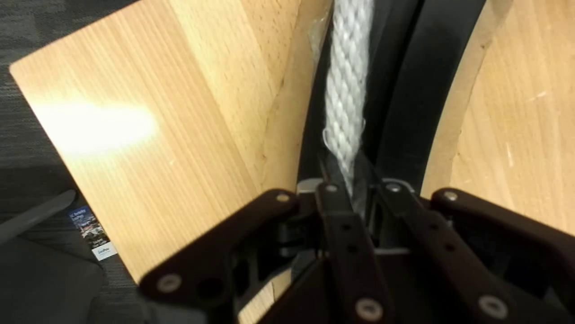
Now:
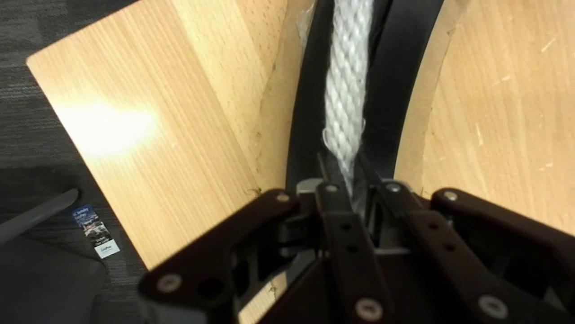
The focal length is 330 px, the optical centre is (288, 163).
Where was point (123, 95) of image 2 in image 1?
[116, 107]
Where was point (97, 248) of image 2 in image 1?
[94, 250]
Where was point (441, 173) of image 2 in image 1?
hidden
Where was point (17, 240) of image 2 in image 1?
[12, 241]
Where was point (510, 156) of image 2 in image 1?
[543, 180]
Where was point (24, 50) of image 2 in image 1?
[20, 48]
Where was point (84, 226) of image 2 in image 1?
[81, 227]
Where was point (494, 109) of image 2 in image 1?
[527, 128]
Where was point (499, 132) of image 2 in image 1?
[532, 153]
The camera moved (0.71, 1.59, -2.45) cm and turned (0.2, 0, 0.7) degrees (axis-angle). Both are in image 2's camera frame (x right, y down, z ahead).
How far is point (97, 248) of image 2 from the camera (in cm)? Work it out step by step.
In image 1: (94, 250)
Lens distortion: small
With the camera's turn undone = (94, 250) rotated by (-0.2, 0, -0.7) degrees = (95, 254)
Shift in y = 254 - 248 = 6 px, too small to triangulate
Depth by eye ~ 127.5 cm
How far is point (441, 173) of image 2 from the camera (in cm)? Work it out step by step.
In image 1: hidden, so can't triangulate
Depth by eye ~ 26.4 cm
